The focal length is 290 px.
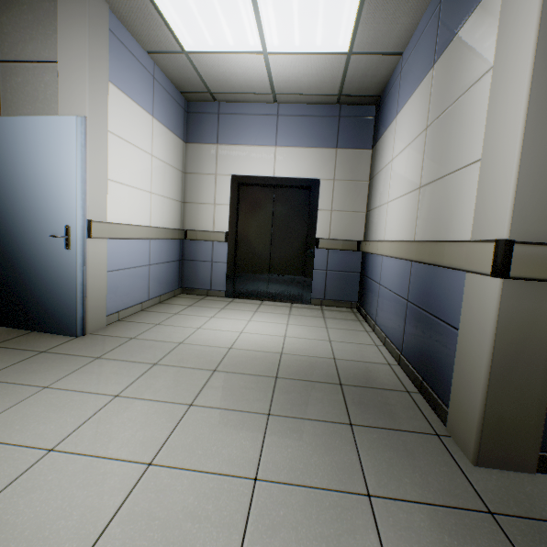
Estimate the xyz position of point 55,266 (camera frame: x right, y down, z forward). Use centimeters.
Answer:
(-206, -7, 278)

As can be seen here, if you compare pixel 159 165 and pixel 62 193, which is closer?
pixel 62 193

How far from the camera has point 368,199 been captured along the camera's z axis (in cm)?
466

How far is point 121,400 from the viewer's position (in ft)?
6.20

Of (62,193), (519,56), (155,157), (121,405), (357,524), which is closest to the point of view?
(357,524)

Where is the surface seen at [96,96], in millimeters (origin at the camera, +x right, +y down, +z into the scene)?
(-1718, -1720, 2833)

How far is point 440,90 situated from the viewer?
224cm

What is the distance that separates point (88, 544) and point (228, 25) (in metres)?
4.09

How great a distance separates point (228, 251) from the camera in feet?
16.7

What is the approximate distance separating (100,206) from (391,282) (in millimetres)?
3155

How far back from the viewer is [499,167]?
1.45m

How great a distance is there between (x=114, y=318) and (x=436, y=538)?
134 inches

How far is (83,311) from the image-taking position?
2845 millimetres

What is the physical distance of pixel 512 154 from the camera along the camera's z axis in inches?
53.5

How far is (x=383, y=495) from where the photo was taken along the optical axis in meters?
1.30

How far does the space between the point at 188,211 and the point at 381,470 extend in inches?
183

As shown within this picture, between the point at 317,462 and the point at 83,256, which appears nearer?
the point at 317,462

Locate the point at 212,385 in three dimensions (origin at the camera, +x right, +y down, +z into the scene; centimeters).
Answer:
(-44, 81, 214)

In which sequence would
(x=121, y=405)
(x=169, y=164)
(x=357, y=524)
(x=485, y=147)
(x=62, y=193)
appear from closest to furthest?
(x=357, y=524) < (x=485, y=147) < (x=121, y=405) < (x=62, y=193) < (x=169, y=164)

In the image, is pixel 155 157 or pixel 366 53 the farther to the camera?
pixel 155 157

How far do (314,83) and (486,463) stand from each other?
4492 millimetres

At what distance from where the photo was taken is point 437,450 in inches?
63.5

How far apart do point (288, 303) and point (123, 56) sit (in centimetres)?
395
